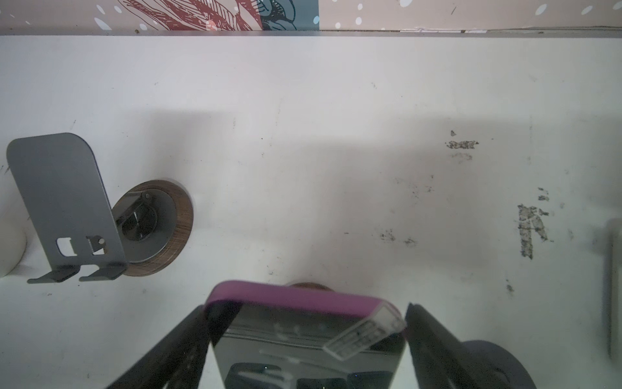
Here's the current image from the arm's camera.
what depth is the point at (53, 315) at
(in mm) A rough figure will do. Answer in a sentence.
It's about 213 mm away.

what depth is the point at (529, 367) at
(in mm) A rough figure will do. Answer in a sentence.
It's about 166 mm away.

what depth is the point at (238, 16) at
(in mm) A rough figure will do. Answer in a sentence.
It's about 326 mm away.

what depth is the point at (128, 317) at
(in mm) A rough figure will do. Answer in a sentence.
It's about 206 mm away.

